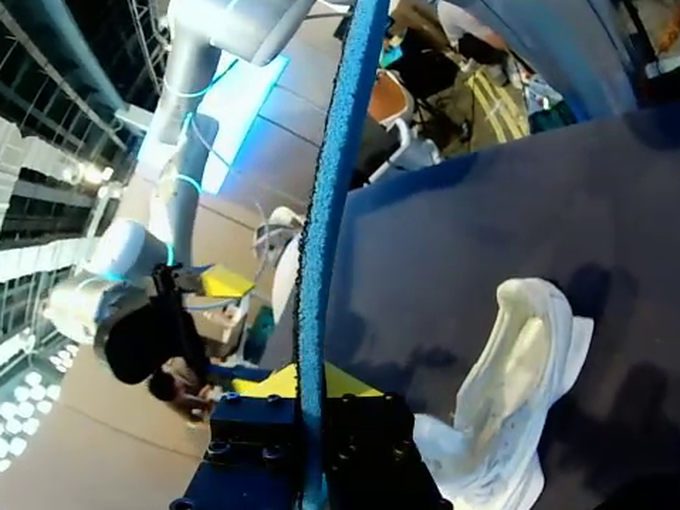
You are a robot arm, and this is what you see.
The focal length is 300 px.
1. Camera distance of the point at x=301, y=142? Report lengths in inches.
83.0 in.
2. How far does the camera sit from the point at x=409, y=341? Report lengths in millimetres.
463 mm.
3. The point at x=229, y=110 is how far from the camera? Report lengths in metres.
1.666 m.
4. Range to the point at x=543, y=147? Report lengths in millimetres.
354 mm.
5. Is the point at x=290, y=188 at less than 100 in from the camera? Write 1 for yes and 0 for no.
1
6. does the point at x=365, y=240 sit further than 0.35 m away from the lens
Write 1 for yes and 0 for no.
1
